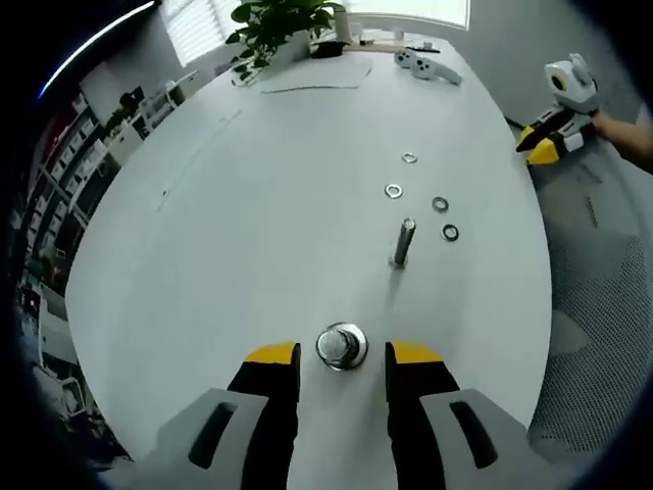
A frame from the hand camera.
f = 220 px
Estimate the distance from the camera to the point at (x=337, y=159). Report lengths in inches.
10.2 inches
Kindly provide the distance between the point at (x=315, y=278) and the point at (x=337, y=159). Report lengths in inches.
6.1 inches
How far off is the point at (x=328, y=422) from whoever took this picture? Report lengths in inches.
5.3 inches
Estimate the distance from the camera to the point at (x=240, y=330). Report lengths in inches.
7.0 inches
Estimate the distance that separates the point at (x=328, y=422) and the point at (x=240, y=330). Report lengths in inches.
4.5 inches
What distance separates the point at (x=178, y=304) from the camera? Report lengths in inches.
7.7 inches
